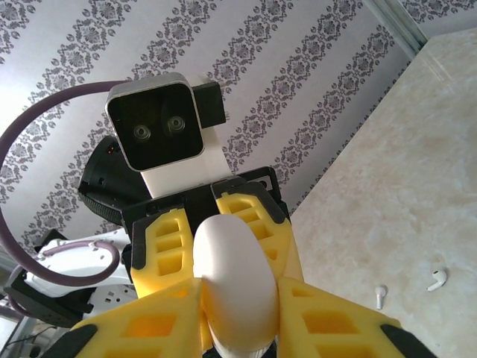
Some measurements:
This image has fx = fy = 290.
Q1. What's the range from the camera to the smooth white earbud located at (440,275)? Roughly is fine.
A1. I'd say 38cm.

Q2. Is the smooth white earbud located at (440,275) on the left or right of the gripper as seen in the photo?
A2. Easy: right.

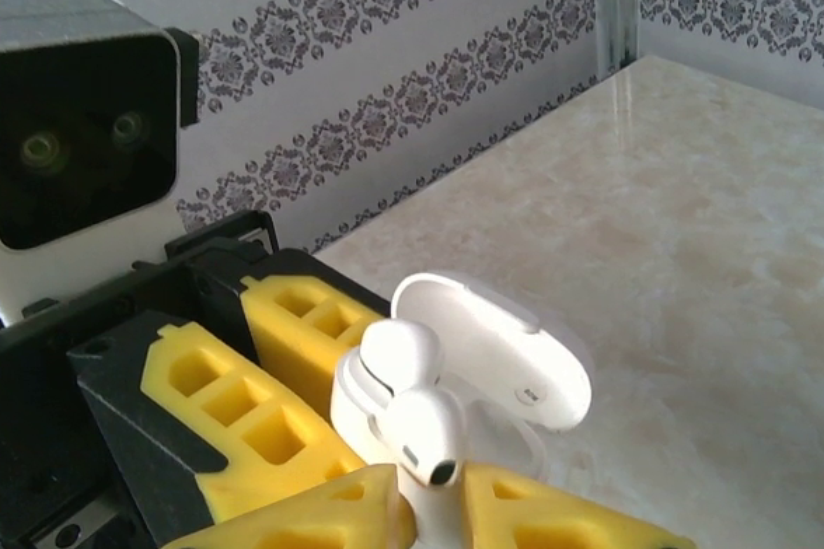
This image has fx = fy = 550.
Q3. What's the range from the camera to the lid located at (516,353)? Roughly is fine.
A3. I'd say 11cm.

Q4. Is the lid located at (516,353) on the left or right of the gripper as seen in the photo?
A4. Easy: right.

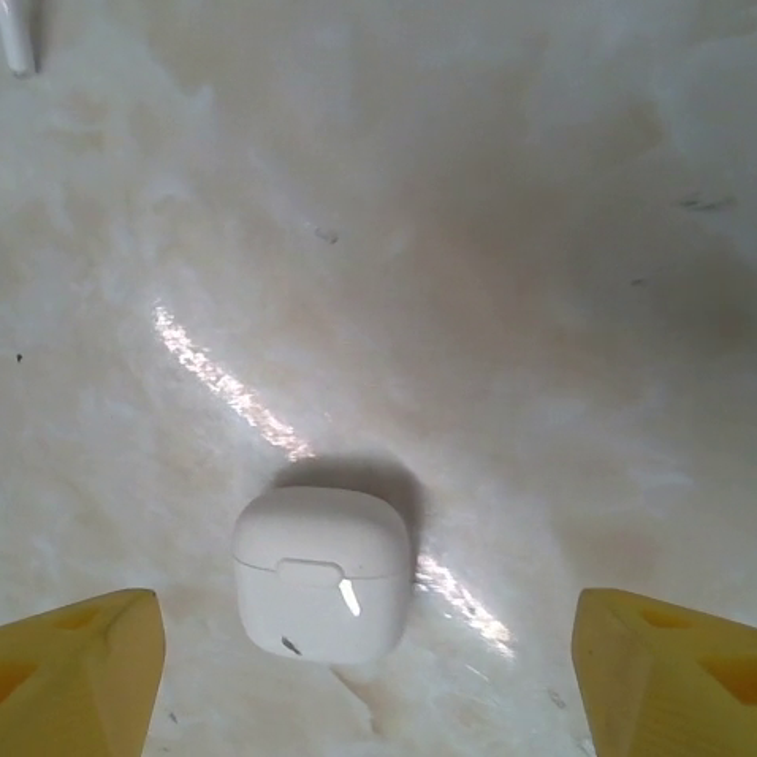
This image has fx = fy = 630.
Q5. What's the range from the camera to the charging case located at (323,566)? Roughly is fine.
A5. I'd say 15cm.

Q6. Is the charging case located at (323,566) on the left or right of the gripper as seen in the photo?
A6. Easy: left.

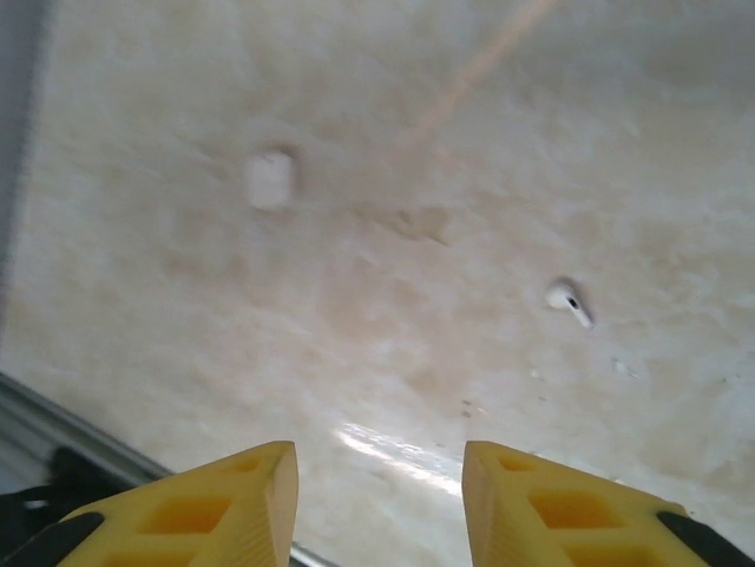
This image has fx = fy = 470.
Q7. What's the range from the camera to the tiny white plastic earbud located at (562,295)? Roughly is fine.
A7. I'd say 30cm.

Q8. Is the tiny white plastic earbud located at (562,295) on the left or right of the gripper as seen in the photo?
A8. Easy: right.

